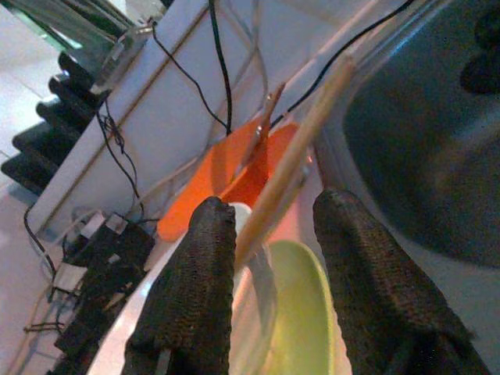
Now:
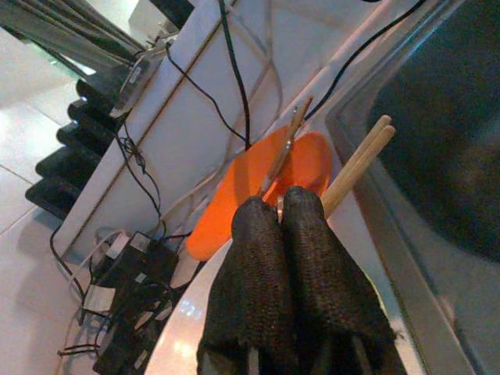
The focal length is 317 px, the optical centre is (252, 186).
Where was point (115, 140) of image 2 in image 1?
[95, 117]
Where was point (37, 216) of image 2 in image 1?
[12, 191]
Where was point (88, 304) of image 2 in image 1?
[58, 282]
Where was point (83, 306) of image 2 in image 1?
[54, 284]
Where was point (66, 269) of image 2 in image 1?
[39, 246]
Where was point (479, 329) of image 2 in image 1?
hidden
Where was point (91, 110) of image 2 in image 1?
[73, 86]
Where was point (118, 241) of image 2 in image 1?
[93, 221]
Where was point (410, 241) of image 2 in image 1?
hidden
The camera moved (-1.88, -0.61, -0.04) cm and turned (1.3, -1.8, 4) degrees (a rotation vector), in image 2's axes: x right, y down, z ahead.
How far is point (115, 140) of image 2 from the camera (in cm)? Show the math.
Same point in image 1: (95, 117)
Lens distortion: small
Without the rotation = (95, 117) rotated by (-1.3, 1.8, -4) degrees = (104, 136)
Parallax in x = 104 - 115 = -11 px
Pixels from centre = 104 - 252 = -148 px
Depth = (focal length · move right - pixels from centre · move ahead) / parallax = (317 · (-1.88) - (-148) · (-0.04)) / (-11) = (-595.96 - 5.92) / (-11) = -601.88 / (-11) = 54.7 cm
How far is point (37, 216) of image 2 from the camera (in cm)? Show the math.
Same point in image 1: (12, 191)
Lens distortion: small
Without the rotation = (12, 191) rotated by (-1.3, 1.8, -4) degrees = (28, 214)
Parallax in x = 28 - 37 = -9 px, too small to triangulate
Estimated depth ≈ 73.4 cm
